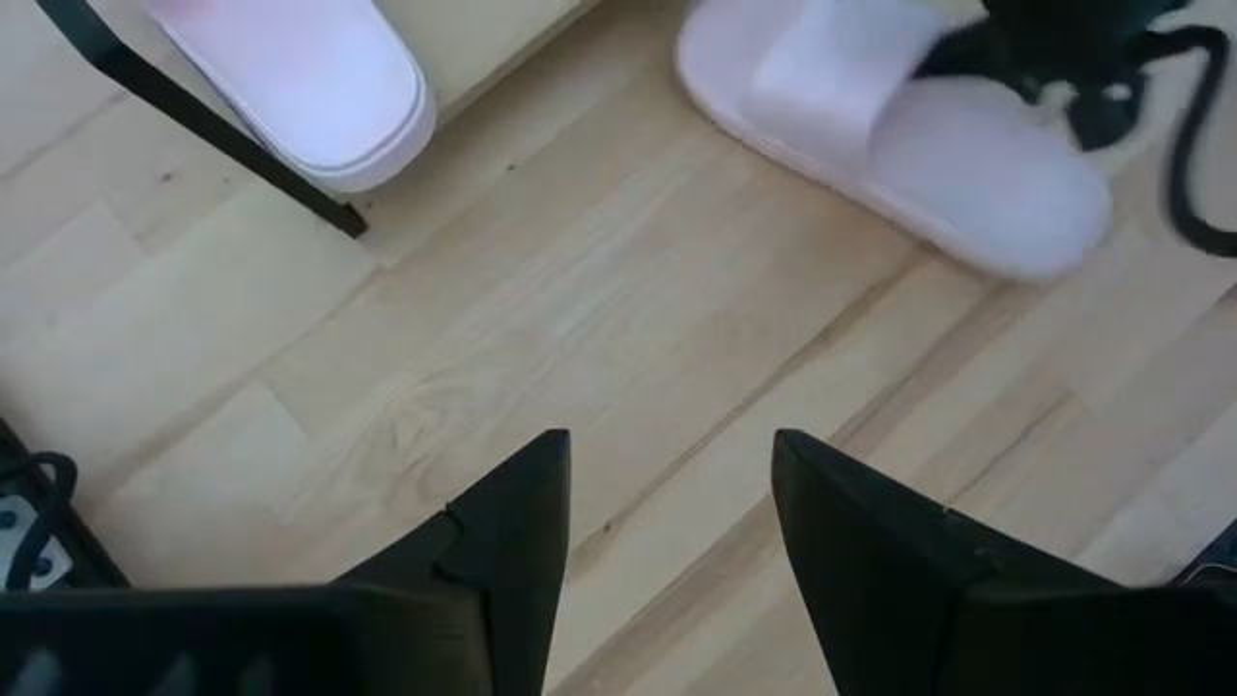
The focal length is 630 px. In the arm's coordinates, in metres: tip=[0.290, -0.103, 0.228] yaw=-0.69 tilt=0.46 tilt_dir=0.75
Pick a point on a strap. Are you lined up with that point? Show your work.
Strap: pixel (843, 58)
Where the gripper would land: (615, 435)
Offset right in the image ≈ 0.118 m
Offset up in the image ≈ 0.196 m
Image right, in the arm's axes = (cos(yaw), sin(yaw)) = (cos(-0.69), sin(-0.69)) = (0.771, -0.637)
Image up, in the arm's axes = (-sin(yaw), cos(yaw)) = (0.637, 0.771)
Move = offset right · image right + offset up · image up = 0.118 · (0.771, -0.637) + 0.196 · (0.637, 0.771) = (0.216, 0.076) m
Target = tip + move = (0.290, -0.103) + (0.216, 0.076) = (0.506, -0.027) m
Distance to move = √(0.216² + 0.076²) = 0.229 m
Lined up (within 0.02 m)? 0.229 ≥ 0.02, so no
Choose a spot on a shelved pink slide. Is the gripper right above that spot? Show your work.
Shelved pink slide: pixel (930, 147)
Where the gripper would land: (615, 435)
Offset right in the image ≈ 0.182 m
Offset up in the image ≈ 0.164 m
Image right, in the arm's axes = (cos(yaw), sin(yaw)) = (cos(-0.69), sin(-0.69)) = (0.771, -0.637)
Image up, in the arm's axes = (-sin(yaw), cos(yaw)) = (0.637, 0.771)
Move = offset right · image right + offset up · image up = 0.182 · (0.771, -0.637) + 0.164 · (0.637, 0.771) = (0.245, 0.011) m
Target = tip + move = (0.290, -0.103) + (0.245, 0.011) = (0.535, -0.092) m
Distance to move = √(0.245² + 0.011²) = 0.245 m
Lined up (within 0.02 m)? 0.245 ≥ 0.02, so no
